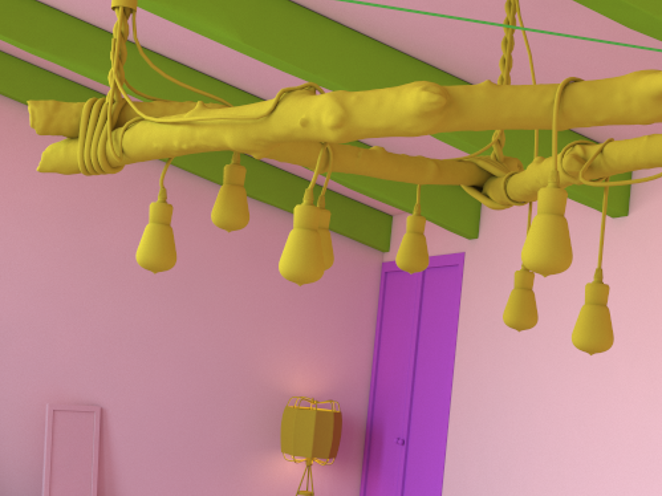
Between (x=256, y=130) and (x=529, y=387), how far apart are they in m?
4.19

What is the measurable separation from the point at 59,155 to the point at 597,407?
351cm

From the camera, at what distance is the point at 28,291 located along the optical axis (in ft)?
27.9

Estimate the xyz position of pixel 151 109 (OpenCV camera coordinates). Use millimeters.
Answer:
(-463, -357, 3064)

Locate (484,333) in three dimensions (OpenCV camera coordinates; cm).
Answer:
(94, 52, 718)

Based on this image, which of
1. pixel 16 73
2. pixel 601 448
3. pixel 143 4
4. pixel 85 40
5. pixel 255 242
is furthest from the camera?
pixel 255 242

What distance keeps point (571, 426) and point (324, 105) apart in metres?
3.89

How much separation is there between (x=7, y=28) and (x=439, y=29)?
2.89 metres

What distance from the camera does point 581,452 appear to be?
585 cm

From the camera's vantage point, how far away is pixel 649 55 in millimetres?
4495

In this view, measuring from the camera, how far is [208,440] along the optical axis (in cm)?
880

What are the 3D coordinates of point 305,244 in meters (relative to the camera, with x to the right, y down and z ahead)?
(-0.05, -0.01, 2.56)

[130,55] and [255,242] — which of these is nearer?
[130,55]

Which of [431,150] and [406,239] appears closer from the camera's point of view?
[406,239]

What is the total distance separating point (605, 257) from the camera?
587cm

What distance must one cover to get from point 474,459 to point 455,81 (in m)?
2.61

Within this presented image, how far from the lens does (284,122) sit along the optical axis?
2.58 m

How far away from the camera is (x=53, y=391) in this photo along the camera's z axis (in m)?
8.50

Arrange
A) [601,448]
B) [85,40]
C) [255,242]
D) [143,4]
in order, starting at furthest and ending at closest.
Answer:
[255,242] > [85,40] > [601,448] > [143,4]

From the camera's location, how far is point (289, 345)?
9.01 meters

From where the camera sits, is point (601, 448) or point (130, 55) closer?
point (601, 448)

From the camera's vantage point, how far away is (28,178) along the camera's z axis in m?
8.54

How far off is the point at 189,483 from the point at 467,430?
2.51m
